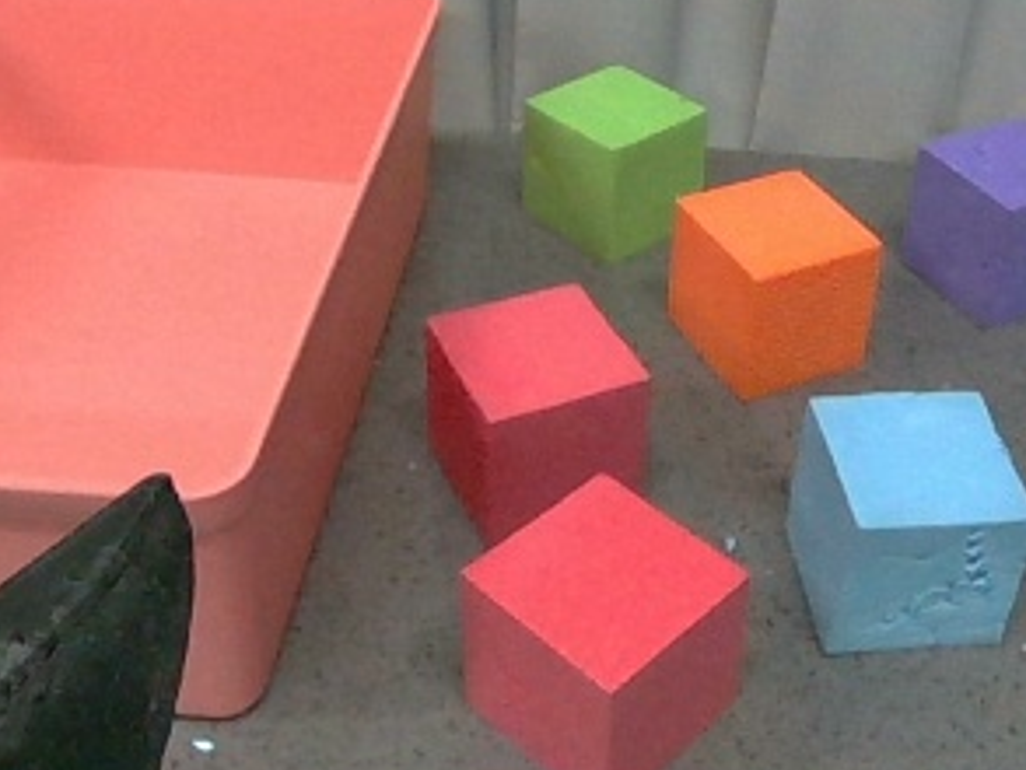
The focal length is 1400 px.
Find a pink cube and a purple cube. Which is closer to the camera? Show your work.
Pink cube: pixel (604, 614), depth ≈ 38.4 cm
Purple cube: pixel (1006, 204), depth ≈ 58.0 cm
Compare the depths: 38.4 < 58.0
Answer: pink cube
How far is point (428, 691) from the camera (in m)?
0.429
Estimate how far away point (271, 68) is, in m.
0.641
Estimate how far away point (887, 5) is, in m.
0.679
